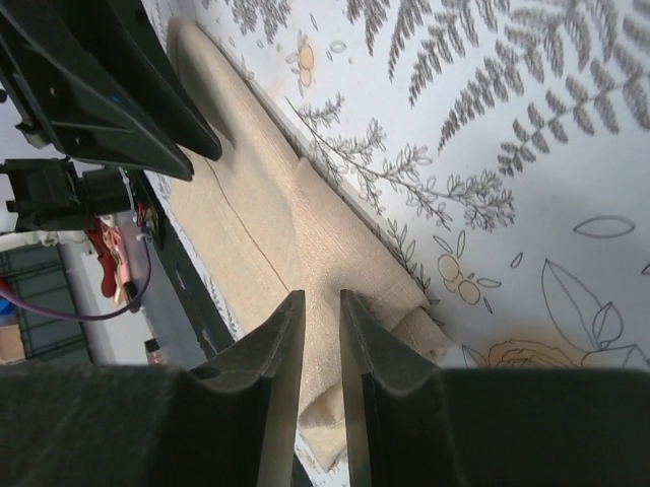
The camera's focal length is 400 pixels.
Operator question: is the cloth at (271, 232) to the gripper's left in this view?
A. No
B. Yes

B

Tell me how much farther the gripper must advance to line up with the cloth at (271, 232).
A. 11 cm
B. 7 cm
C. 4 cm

B

